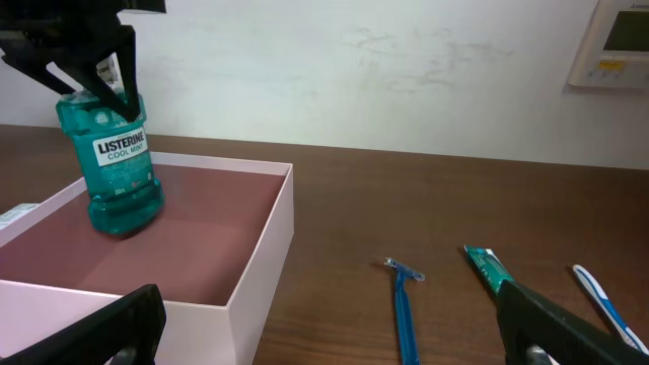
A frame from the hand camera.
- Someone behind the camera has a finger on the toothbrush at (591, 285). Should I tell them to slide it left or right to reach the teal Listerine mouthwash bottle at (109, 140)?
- Left.
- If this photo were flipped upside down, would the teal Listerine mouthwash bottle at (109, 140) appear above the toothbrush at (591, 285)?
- No.
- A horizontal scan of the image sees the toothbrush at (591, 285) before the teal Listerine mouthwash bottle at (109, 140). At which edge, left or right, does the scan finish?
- Left.
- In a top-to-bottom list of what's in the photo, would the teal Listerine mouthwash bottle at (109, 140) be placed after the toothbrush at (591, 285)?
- No.
